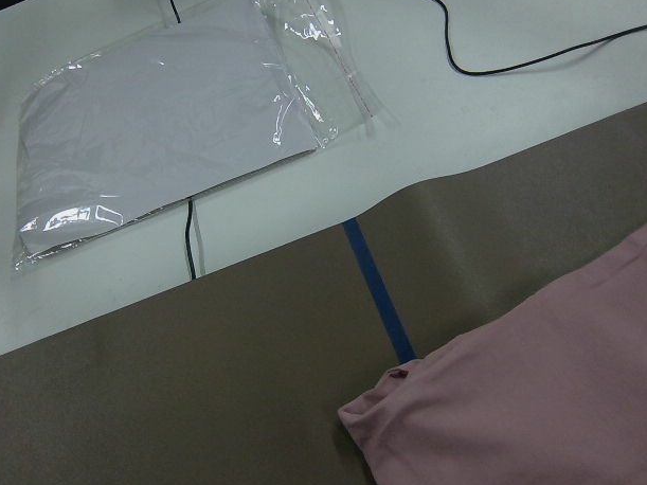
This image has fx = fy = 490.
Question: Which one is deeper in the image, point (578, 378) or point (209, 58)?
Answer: point (209, 58)

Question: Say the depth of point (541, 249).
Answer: ~30.5 centimetres

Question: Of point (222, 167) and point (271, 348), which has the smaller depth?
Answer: point (271, 348)

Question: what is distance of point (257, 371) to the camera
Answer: ~30.5 centimetres

